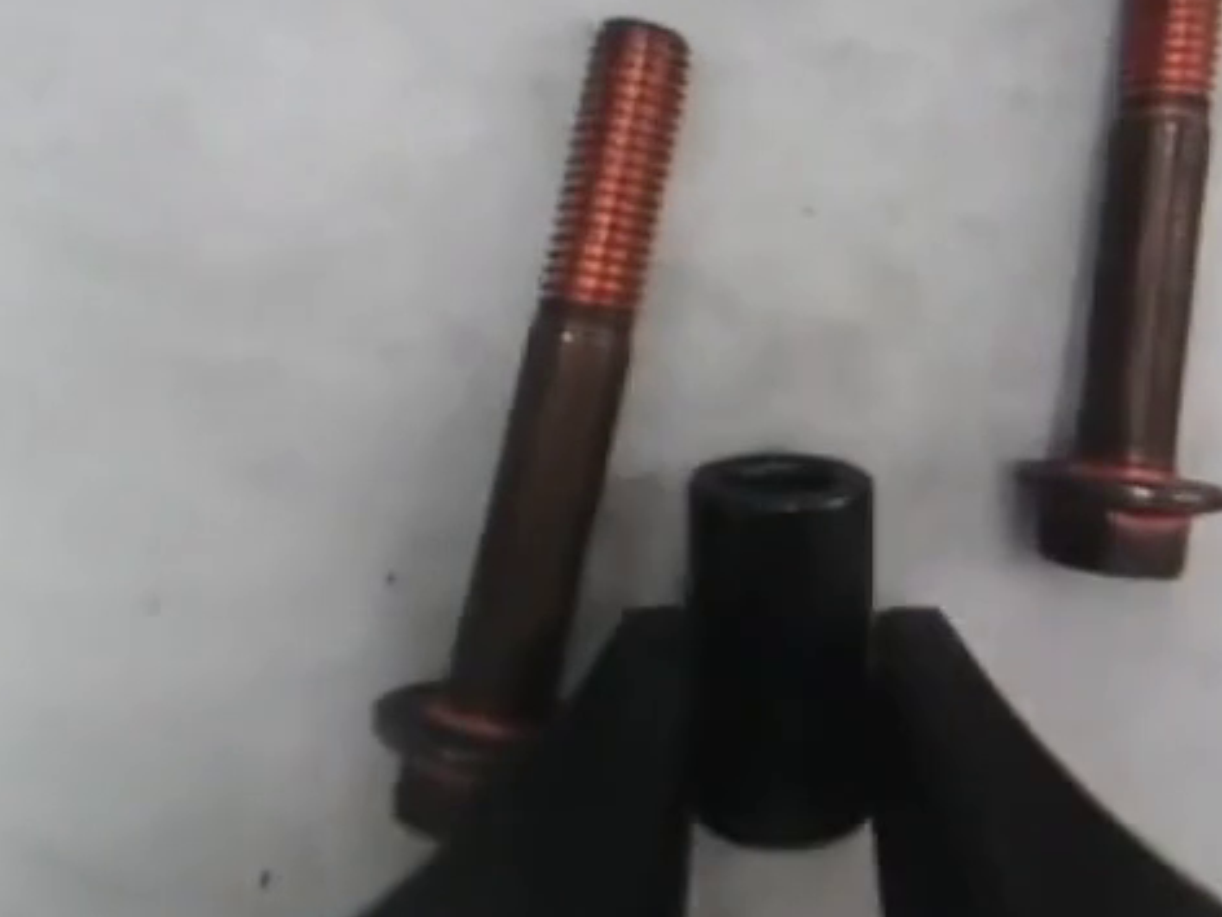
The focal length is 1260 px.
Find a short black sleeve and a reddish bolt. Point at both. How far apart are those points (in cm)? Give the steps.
Short black sleeve: pixel (783, 566), depth ≈ 10.4 cm
Reddish bolt: pixel (544, 439), depth ≈ 11.4 cm
Difference in the image plane ≈ 2.4 cm
Depth difference = 11.4 - 10.4 = 1.0 cm
Straight-line distance = √(difference in the image plane² + depth difference²) = √(2.4² + 1.0²) = 2.6 cm
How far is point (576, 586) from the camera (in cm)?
11.7
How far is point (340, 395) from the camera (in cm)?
11.9
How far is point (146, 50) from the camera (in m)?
0.11
